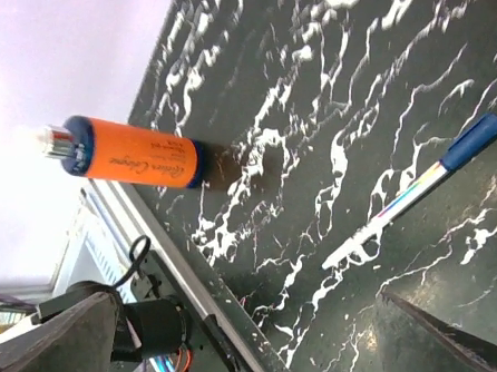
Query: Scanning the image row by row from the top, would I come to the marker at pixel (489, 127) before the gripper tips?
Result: yes
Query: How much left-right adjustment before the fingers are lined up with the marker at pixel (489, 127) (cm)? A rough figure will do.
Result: 15 cm right
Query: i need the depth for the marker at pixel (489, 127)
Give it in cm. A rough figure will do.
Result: 27 cm
